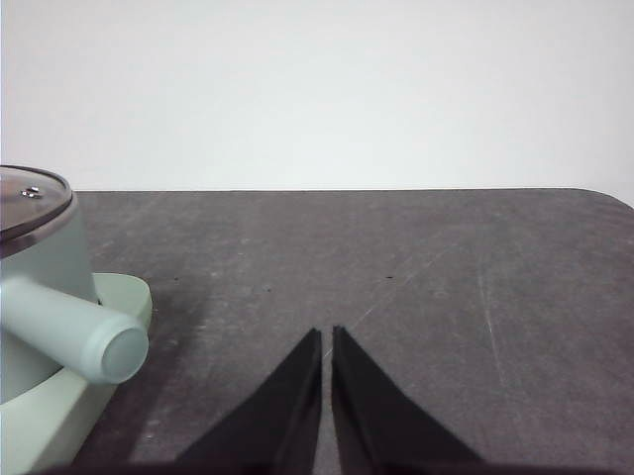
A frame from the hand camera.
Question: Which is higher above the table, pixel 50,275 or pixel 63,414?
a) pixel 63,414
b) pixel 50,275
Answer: b)

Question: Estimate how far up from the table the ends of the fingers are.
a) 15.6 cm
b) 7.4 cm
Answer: a)

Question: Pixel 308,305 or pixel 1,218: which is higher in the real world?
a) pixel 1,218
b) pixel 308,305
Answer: a)

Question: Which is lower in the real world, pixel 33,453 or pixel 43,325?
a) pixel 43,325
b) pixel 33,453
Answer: b)

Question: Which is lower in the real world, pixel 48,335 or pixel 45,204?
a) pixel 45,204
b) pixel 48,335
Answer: b)

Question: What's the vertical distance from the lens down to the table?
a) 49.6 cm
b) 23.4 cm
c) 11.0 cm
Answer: b)

